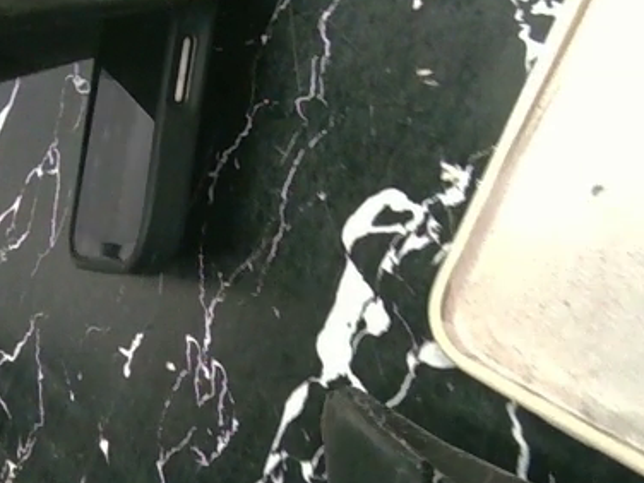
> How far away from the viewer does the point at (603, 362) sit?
0.155 m
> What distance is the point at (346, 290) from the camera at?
0.194 m
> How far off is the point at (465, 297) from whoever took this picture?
0.171 m
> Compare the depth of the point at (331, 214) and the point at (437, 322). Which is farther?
The point at (331, 214)
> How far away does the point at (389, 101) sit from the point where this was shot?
0.194 m
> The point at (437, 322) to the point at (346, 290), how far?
0.032 m
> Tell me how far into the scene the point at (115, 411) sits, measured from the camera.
0.239 m
